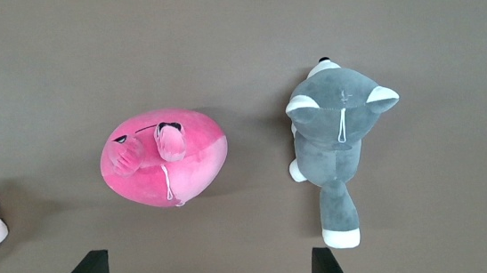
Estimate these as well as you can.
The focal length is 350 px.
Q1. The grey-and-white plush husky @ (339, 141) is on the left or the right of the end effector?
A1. The answer is right.

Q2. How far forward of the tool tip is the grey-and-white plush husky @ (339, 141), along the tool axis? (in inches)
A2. Around 11.4 inches forward.

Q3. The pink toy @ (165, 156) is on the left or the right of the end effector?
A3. Should be left.

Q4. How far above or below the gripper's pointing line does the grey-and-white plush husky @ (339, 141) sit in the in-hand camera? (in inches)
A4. 0.4 inches up.

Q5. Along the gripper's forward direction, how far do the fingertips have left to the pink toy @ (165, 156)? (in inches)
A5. Approximately 10.1 inches.

